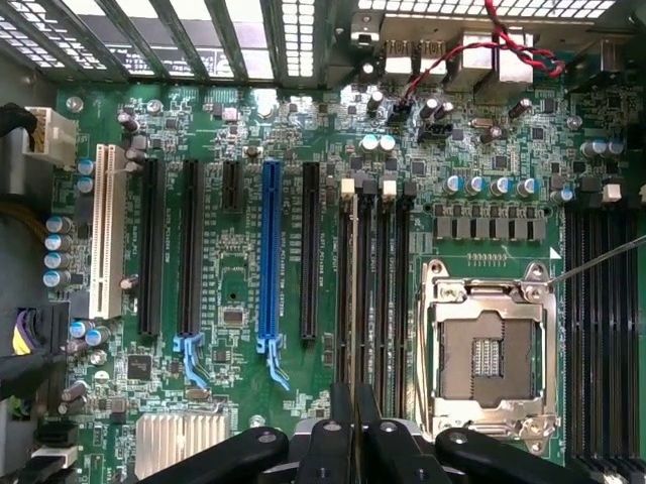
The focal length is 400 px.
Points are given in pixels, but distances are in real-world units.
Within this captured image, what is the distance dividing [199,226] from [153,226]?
0.076 ft

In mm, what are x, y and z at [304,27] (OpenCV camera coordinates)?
(-7, -89, 161)

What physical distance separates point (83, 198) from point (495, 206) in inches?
8.68

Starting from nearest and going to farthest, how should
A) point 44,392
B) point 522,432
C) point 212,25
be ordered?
1. point 212,25
2. point 44,392
3. point 522,432

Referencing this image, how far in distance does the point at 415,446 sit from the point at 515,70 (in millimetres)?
179

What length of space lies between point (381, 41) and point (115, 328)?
0.204 meters

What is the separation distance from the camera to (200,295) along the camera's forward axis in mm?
208

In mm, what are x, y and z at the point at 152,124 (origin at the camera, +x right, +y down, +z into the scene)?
(-91, -66, 213)

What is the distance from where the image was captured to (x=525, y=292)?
0.698ft

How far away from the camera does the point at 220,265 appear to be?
8.33 inches

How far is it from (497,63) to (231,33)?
0.126 metres

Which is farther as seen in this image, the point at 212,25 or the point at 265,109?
the point at 265,109

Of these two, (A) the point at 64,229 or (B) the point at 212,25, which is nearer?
(B) the point at 212,25

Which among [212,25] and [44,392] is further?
[44,392]

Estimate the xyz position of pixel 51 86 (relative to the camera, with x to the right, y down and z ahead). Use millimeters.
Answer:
(-145, -86, 211)

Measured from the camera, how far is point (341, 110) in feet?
0.714

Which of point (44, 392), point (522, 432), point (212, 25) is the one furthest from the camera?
point (522, 432)

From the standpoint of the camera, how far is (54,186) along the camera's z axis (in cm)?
20.9

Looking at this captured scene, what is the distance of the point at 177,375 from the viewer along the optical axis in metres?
0.208

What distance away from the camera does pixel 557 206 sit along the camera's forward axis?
8.66 inches

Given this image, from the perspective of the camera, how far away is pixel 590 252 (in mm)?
215

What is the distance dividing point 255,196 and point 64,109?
0.371ft

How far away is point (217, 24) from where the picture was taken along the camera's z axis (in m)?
0.161
